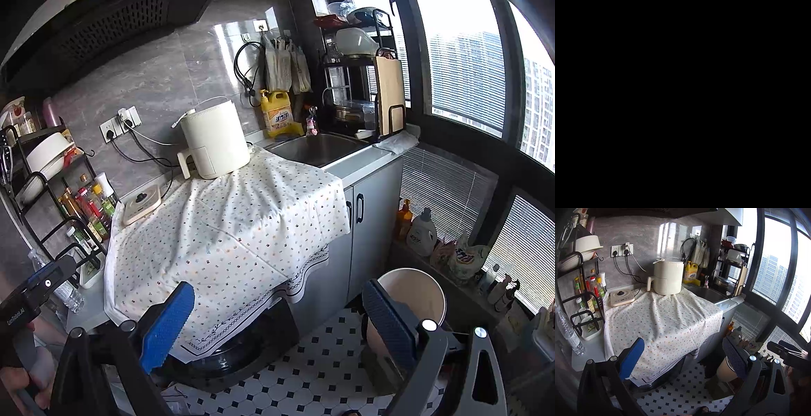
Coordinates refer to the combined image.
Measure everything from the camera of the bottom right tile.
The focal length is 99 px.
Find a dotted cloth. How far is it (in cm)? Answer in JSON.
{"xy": [659, 323], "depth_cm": 46.3}
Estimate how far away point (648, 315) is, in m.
0.508
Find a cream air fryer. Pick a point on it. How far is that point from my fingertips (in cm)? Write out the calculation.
Where the fingertips would meet: pixel (682, 336), depth ≈ 13.1 cm
Cream air fryer: pixel (667, 276), depth ≈ 64.5 cm
Forward = object depth - fingertip depth = 64.5 - 13.1 = 51.4 cm
Right of the fingertips ≈ -10.7 cm
Down from the fingertips ≈ -26.5 cm
Distance = √(forward² + right² + down²) = √(51.4² + (-10.7)² + (-26.5)²) = 58.8 cm
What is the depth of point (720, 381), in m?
0.731
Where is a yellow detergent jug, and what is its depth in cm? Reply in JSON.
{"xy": [691, 273], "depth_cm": 98.2}
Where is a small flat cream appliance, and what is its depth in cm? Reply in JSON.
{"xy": [622, 297], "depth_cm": 58.7}
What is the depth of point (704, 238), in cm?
91.5
